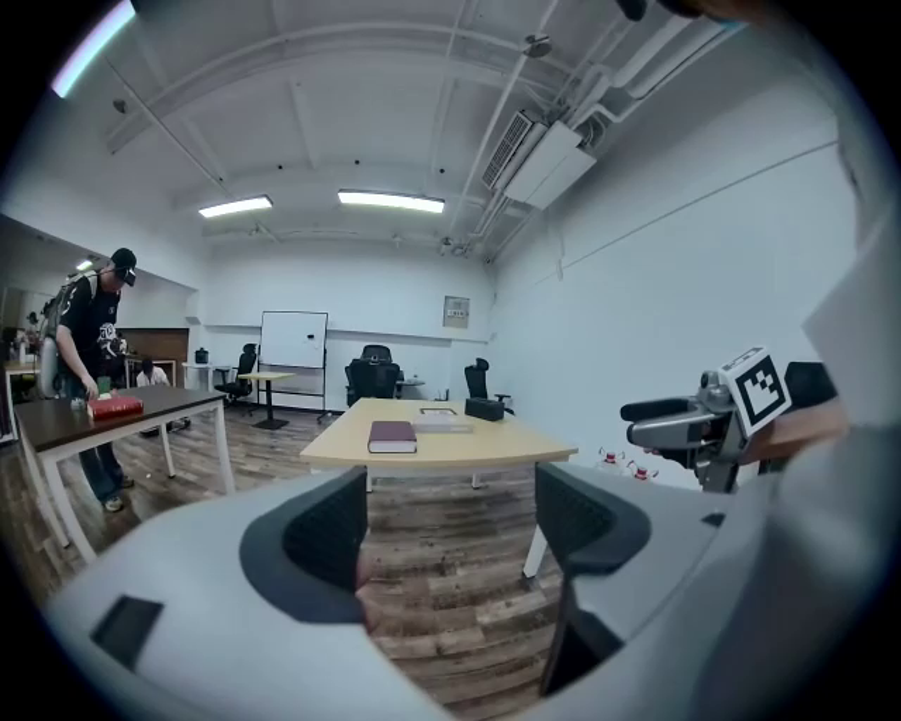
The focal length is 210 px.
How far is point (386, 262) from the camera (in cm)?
334.2
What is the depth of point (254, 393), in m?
2.937
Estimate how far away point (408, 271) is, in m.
3.424
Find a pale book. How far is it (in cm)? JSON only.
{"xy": [439, 421], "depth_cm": 92.3}
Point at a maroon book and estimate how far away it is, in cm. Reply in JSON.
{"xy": [392, 438], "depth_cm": 65.8}
